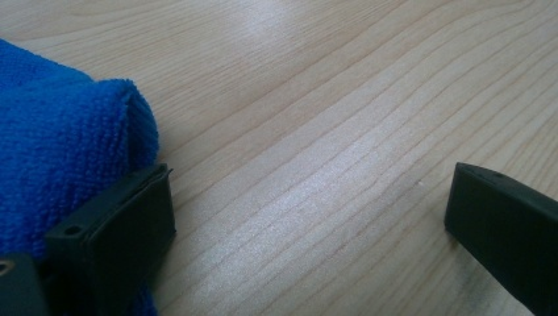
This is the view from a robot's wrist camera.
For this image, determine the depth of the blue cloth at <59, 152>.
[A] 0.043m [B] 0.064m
B
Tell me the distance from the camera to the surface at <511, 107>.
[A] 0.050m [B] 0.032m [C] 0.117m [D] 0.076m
C
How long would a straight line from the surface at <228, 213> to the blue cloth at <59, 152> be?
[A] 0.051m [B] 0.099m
A
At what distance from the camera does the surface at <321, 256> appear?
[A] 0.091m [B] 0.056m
A
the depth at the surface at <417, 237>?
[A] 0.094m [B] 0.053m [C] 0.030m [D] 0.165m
A
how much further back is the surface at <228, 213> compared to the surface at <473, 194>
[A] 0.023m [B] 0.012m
A
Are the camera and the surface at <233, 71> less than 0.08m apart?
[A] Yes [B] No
B
